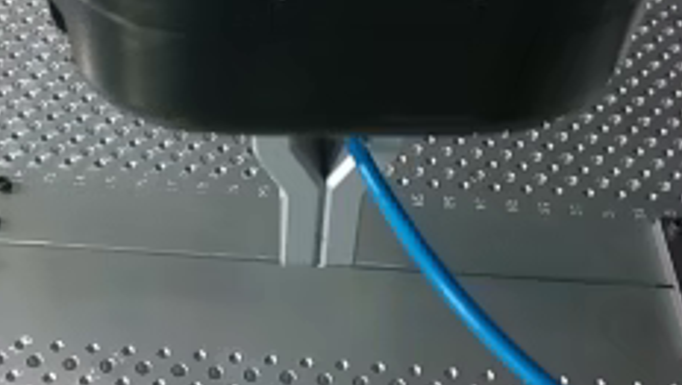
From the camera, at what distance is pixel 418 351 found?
0.508m

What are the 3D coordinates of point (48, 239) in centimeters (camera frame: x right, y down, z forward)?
(-17.9, 2.9, 53.2)

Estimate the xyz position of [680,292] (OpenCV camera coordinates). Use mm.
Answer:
(198, 59, 549)

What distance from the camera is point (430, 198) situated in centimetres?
58.4

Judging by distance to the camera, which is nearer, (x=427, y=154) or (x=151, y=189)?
(x=151, y=189)

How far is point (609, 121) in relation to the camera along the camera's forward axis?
0.647m

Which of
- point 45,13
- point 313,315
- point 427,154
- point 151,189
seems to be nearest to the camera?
point 313,315

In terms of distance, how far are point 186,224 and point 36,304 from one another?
10.3cm

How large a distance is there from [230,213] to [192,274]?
0.173 feet

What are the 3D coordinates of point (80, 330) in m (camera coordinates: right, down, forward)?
(-0.147, 0.078, 0.493)

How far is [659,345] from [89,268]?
33.2 centimetres

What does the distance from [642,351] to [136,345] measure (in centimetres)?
28.5

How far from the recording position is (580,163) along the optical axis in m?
0.616

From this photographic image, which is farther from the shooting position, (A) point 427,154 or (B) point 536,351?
(A) point 427,154

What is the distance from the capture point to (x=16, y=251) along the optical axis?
52.3 centimetres

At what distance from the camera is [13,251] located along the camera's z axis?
523 mm

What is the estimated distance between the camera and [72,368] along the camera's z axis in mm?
481

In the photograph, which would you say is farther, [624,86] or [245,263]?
[624,86]

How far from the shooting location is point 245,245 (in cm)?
54.4

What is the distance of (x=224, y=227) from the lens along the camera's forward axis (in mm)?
552

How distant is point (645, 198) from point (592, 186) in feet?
0.109

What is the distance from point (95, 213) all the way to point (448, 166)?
0.233 metres

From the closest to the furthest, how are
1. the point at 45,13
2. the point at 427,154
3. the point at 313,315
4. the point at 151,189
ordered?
the point at 313,315
the point at 151,189
the point at 427,154
the point at 45,13
